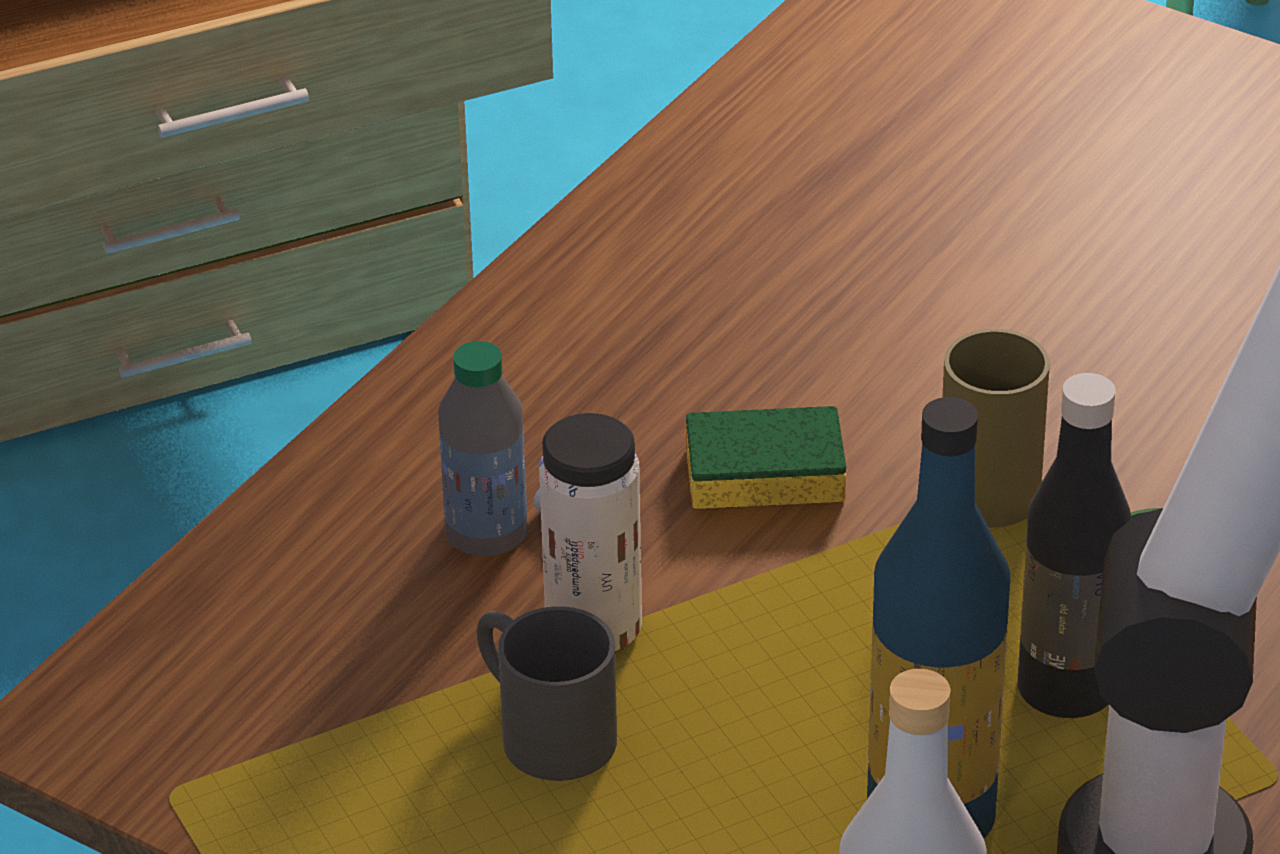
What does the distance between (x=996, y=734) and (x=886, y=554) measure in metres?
0.14

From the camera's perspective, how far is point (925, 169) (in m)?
2.80

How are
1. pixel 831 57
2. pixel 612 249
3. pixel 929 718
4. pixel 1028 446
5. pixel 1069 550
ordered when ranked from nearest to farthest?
1. pixel 929 718
2. pixel 1069 550
3. pixel 1028 446
4. pixel 612 249
5. pixel 831 57

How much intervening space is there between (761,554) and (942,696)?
54.7 centimetres

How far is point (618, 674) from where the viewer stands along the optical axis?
94.20 inches

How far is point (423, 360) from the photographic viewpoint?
8.647 ft

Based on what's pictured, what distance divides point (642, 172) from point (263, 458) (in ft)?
3.48

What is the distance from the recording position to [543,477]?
233.2 centimetres

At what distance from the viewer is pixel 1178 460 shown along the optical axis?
2544mm

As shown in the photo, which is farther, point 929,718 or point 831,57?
point 831,57

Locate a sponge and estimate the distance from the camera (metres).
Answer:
(765, 457), 2.505 metres

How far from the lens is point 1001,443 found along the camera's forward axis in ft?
8.04

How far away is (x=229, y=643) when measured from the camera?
2.42 m

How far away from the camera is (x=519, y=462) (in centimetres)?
245.0

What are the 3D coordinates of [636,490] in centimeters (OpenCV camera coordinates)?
(-0.2, 3.8, 234.0)

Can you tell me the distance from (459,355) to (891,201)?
0.47 m

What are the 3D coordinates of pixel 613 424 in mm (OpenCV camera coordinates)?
(-16, -2, 2339)

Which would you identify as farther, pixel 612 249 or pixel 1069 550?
pixel 612 249
